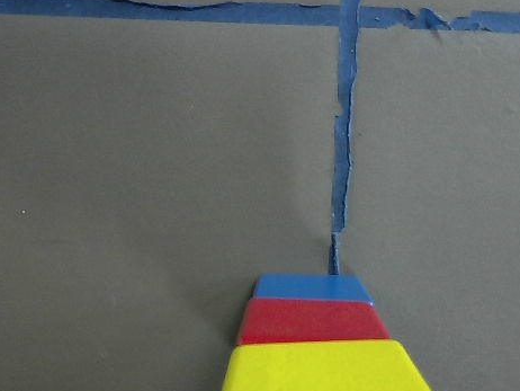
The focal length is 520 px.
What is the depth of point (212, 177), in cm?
25.6
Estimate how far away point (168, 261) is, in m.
0.258
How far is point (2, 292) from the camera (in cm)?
25.8
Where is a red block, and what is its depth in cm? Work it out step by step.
Pixel: (274, 320)
Edge pixels: (242, 321), (377, 316)
Span in the image = sqrt((377 - 242)^2 + (321 - 316)^2) = 135 px
True span ≈ 4.9 cm
Distance = focal length * true span / span in the image = 520 * 4.9 / 135 = 18.9 cm
